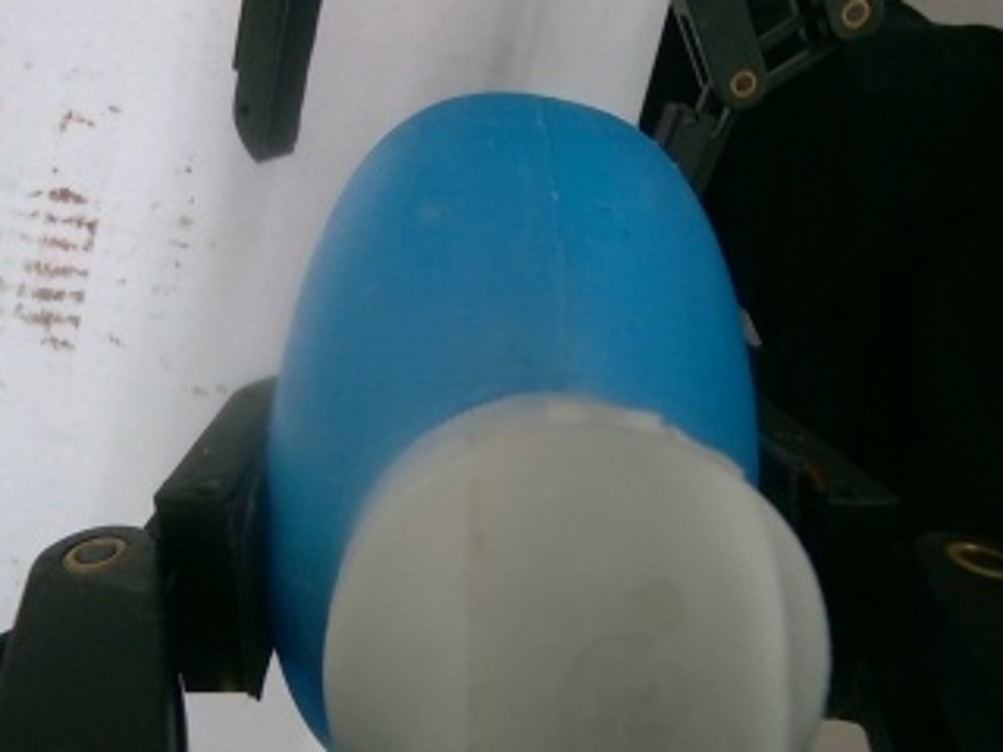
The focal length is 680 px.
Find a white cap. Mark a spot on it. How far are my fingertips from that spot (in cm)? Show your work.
Where the fingertips would meet: pixel (481, 421), depth: about 11.4 cm
White cap: pixel (578, 609), depth: about 5.5 cm
Forward = object depth - fingertip depth = 5.5 - 11.4 = -5.9 cm
Right of the fingertips: about 0.3 cm
Down from the fingertips: about 1.1 cm
Distance = sqrt(forward^2 + right^2 + down^2) = sqrt((-5.9)^2 + 0.3^2 + 1.1^2) = 6.0 cm
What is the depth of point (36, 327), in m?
0.311
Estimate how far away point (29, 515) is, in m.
0.322
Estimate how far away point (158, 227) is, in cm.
30.5
